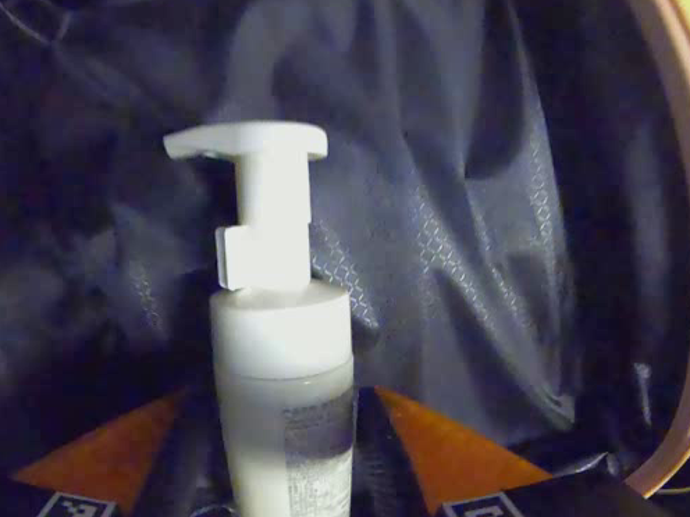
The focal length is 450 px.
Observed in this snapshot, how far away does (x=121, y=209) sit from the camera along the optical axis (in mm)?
133

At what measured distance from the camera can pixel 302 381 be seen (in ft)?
0.341

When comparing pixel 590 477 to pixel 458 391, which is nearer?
pixel 590 477

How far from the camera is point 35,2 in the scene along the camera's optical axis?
0.102m

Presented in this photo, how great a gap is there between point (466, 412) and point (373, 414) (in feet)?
0.225

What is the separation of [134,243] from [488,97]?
0.141 meters

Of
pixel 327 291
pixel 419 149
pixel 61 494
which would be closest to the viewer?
pixel 61 494

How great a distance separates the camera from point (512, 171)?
161 millimetres

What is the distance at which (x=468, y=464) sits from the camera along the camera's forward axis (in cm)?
9.5

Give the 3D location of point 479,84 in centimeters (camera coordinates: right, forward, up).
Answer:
(5.3, 15.4, 7.3)

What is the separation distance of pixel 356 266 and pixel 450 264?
0.035 metres

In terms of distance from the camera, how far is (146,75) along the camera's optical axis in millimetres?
128

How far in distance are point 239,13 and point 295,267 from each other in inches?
4.09

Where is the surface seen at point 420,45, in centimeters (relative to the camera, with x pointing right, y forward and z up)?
(3.0, 14.7, 8.8)

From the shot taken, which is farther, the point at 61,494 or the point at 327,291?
the point at 327,291

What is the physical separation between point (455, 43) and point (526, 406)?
0.174 meters

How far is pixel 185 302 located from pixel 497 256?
4.46 inches

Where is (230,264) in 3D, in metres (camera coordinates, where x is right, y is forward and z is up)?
(-0.027, 0.106, -0.002)

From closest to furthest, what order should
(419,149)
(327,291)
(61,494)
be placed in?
(61,494), (327,291), (419,149)

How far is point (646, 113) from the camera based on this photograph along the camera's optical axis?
0.409ft

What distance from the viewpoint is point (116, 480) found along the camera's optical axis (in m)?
0.079

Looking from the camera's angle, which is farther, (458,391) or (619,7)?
(458,391)

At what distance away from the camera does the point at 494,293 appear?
0.551 ft
